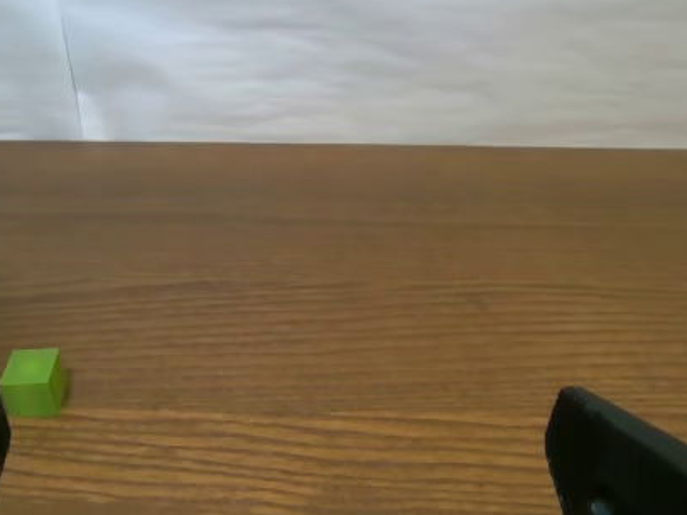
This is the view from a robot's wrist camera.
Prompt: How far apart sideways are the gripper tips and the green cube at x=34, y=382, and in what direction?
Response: 5.5 in to the left

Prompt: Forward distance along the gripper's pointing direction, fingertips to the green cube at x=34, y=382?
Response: 5.0 in

